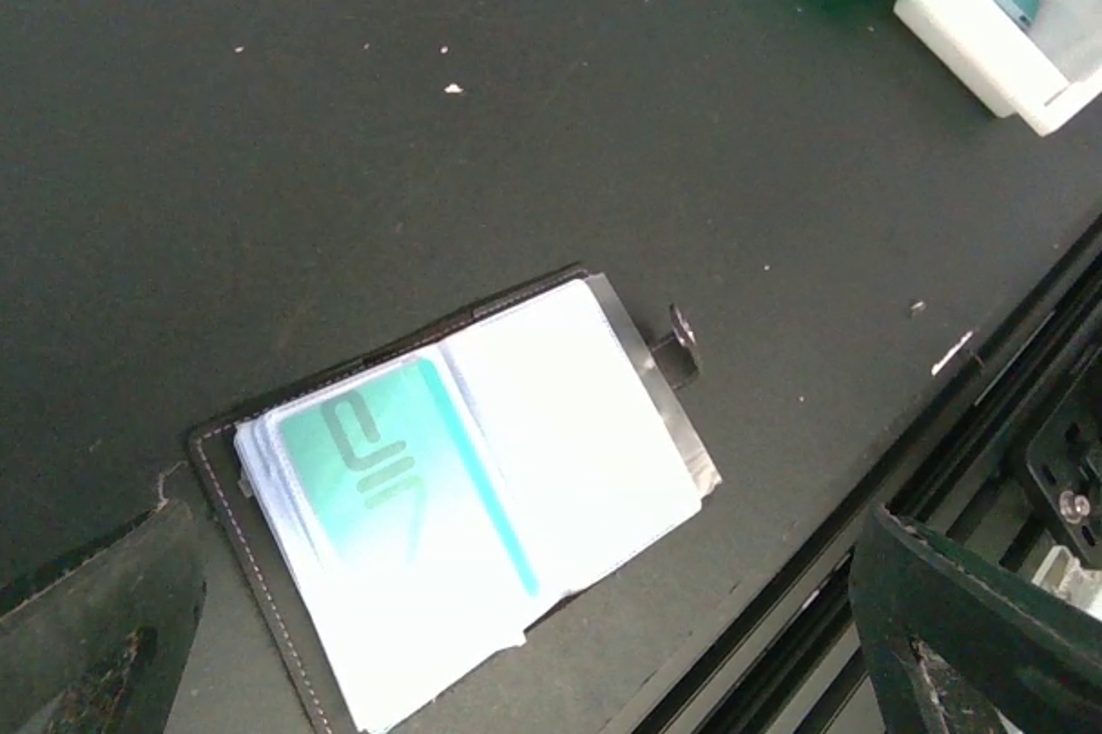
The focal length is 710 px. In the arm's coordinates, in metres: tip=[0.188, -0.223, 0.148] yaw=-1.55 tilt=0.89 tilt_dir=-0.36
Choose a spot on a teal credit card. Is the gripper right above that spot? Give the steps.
Teal credit card: at (403, 497)
Going straight down, the gripper lands at: (348, 558)
Gap right in the image ≈ 0.014 m
Gap up in the image ≈ 0.018 m
Image right, in the arm's axes = (cos(yaw), sin(yaw)) = (cos(-1.55), sin(-1.55)) = (0.021, -1.000)
Image up, in the arm's axes = (-sin(yaw), cos(yaw)) = (1.000, 0.021)
Move = gap right × image right + gap up × image up = 0.014 × (0.021, -1.000) + 0.018 × (1.000, 0.021) = (0.018, -0.014) m
Target = tip + move = (0.188, -0.223) + (0.018, -0.014) = (0.206, -0.237) m
Distance to move = √(0.018² + (-0.014)²) = 0.023 m
Lined up (within 0.02 m)? 0.023 ≥ 0.02, so no
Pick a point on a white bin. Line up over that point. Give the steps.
White bin: at (1039, 73)
Going straight down, the gripper lands at: (348, 558)
Gap right in the image ≈ 0.355 m
Gap up in the image ≈ 0.262 m
Image right, in the arm's axes = (cos(yaw), sin(yaw)) = (cos(-1.55), sin(-1.55)) = (0.021, -1.000)
Image up, in the arm's axes = (-sin(yaw), cos(yaw)) = (1.000, 0.021)
Move = gap right × image right + gap up × image up = 0.355 × (0.021, -1.000) + 0.262 × (1.000, 0.021) = (0.269, -0.349) m
Target = tip + move = (0.188, -0.223) + (0.269, -0.349) = (0.457, -0.572) m
Distance to move = √(0.269² + (-0.349)²) = 0.441 m
Lined up already (within 0.02 m)? 0.441 ≥ 0.02, so no
